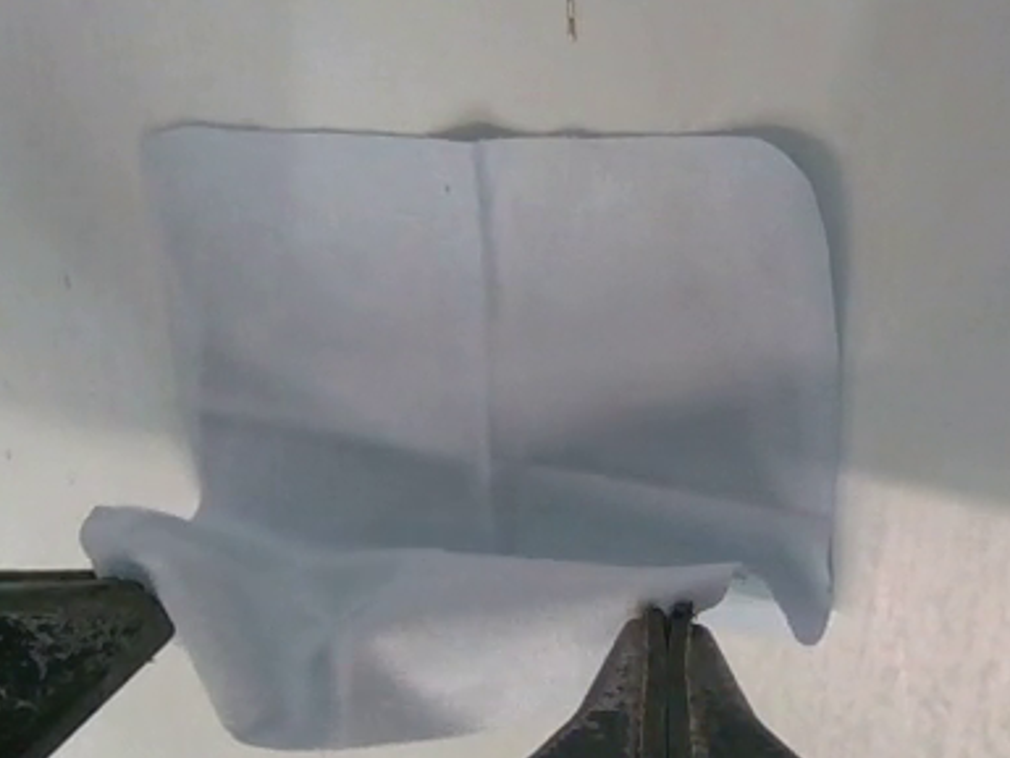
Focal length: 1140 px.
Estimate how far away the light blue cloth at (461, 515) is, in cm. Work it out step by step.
Actual size ≈ 9.5 cm
Edge pixels: (457, 731), (468, 144)
Size in pixels = √((468 - 457)² + (731 - 144)²) = 587 px
Distance = focal length · actual size / size in pixels = 1140 · 9.5 / 587 = 18.4 cm
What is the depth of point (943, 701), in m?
0.179
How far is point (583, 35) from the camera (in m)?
0.164
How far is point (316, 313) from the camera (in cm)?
20.2
